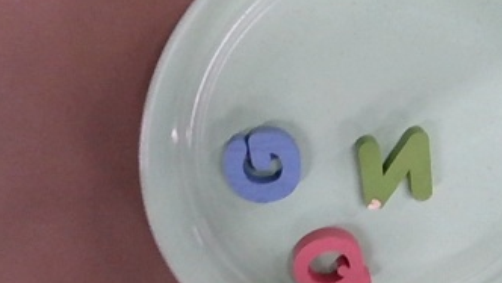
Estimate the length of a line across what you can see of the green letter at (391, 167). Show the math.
True size: about 2.9 cm
Endpoints: (360, 173), (430, 161)
Size in the image = sqrt((430 - 360)^2 + (173 - 161)^2) = 71 px
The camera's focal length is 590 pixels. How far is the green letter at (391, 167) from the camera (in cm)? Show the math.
Distance from the camera = focal length * true size / size in the image = 590 * 2.9 / 71 = 24.1 cm
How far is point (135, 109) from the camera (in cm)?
22.8
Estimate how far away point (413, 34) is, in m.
0.221
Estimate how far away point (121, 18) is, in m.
0.211
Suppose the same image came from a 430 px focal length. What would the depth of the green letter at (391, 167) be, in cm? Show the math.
Distance from the camera = focal length * true size / size in the image = 430 * 2.9 / 71 = 17.6 cm
